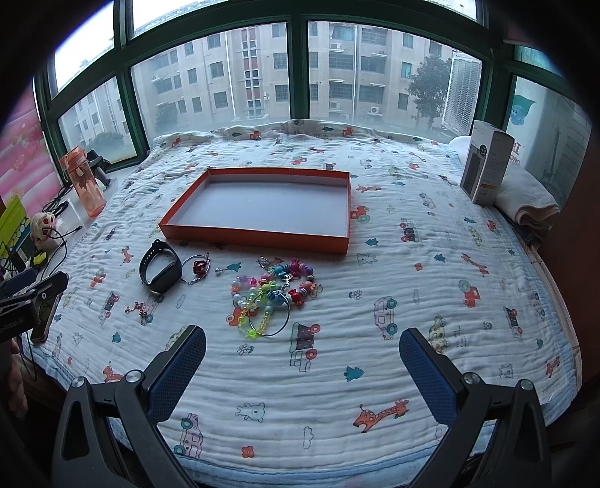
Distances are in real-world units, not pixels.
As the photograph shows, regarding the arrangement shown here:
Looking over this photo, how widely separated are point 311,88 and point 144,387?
73.8 centimetres

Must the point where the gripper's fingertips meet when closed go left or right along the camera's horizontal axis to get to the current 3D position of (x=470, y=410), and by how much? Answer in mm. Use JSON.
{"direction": "right", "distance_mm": 51}

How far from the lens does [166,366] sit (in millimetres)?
70

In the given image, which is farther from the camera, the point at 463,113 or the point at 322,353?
the point at 463,113

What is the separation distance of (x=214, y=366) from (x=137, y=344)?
113 millimetres

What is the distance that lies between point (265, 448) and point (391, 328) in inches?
6.95

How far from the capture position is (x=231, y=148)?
0.582 meters

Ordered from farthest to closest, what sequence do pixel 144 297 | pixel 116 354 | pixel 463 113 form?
pixel 463 113 → pixel 144 297 → pixel 116 354

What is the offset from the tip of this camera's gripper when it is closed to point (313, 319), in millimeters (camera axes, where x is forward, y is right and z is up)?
(115, 12, -28)

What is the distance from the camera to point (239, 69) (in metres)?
0.502

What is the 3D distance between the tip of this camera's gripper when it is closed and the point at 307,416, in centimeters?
11.3

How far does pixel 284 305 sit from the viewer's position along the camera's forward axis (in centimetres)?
25.8

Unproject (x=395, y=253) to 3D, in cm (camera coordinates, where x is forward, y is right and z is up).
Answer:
(30.7, 13.3, 0.9)

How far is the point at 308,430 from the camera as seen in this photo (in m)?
0.162

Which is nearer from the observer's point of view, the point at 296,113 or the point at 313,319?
the point at 313,319

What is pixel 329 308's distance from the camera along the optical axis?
0.254 metres

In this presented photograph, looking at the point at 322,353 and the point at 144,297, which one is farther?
the point at 144,297

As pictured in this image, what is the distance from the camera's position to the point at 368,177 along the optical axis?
45.6 centimetres

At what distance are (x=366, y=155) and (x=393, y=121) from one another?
8.74 inches

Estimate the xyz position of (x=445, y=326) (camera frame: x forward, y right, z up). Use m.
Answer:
(0.224, 0.169, -0.078)

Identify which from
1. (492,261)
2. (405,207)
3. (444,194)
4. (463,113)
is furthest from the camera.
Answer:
(463,113)

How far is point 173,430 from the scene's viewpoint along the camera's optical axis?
0.151 m

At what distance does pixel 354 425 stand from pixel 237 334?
5.93 inches

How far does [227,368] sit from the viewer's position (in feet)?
0.675

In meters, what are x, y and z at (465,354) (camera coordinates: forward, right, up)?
(0.197, 0.186, -0.107)

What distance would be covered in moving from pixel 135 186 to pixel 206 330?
20.58 inches

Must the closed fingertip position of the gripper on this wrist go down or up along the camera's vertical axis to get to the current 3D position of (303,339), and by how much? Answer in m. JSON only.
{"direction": "down", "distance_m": 0.045}
